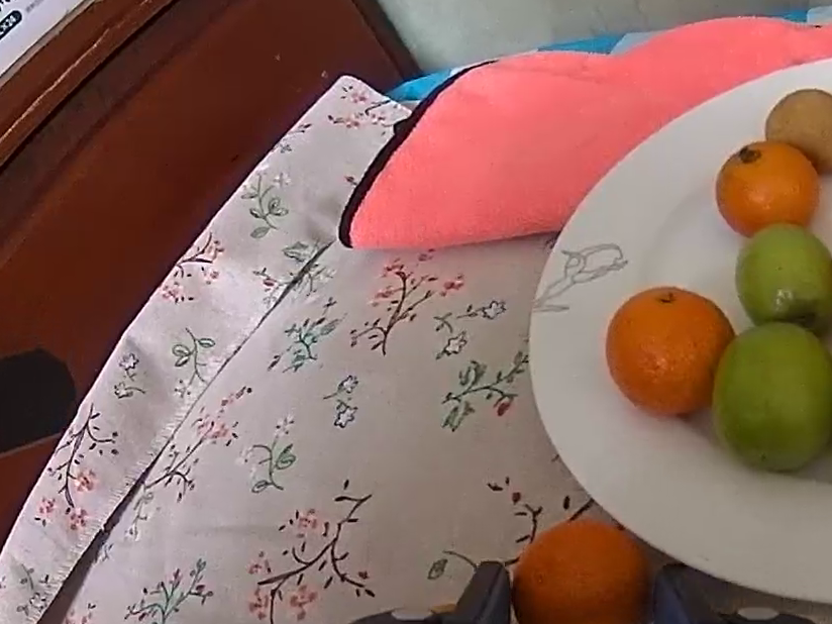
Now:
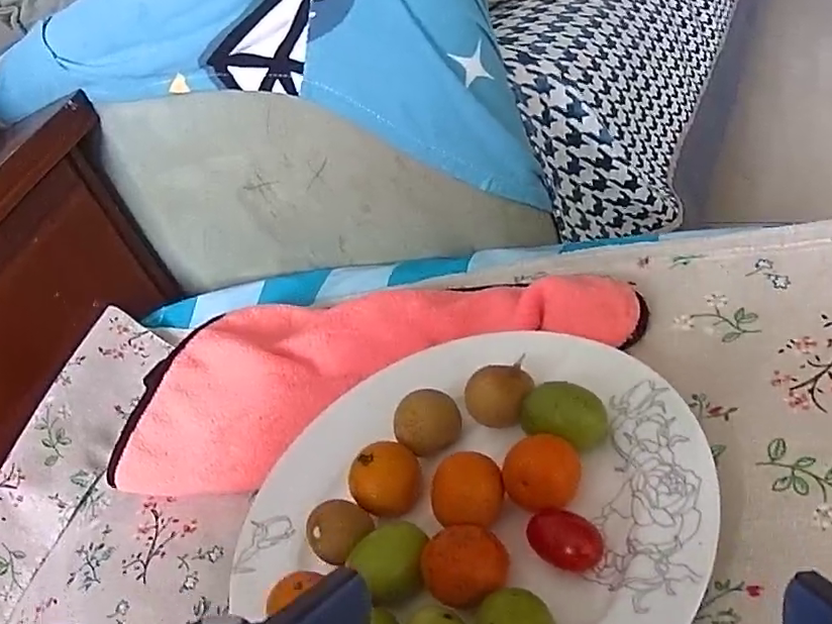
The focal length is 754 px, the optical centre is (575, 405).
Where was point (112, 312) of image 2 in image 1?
[346, 81]
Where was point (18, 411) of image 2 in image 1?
[221, 183]
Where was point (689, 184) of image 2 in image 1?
out of view
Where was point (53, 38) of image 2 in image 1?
out of view
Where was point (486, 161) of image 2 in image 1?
out of view
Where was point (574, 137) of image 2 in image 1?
out of view
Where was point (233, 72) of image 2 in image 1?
out of view
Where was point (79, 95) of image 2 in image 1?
out of view
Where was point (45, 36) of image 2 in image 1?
out of view
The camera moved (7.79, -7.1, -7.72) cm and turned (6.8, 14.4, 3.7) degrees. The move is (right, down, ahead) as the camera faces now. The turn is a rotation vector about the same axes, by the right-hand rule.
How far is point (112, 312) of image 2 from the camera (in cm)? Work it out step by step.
Same point in image 1: (346, 81)
Lens distortion: too large to triangulate
Estimated depth ≈ 46.1 cm
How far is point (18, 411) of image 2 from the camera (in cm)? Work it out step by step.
Same point in image 1: (221, 183)
Lens distortion: too large to triangulate
Estimated depth ≈ 40.2 cm
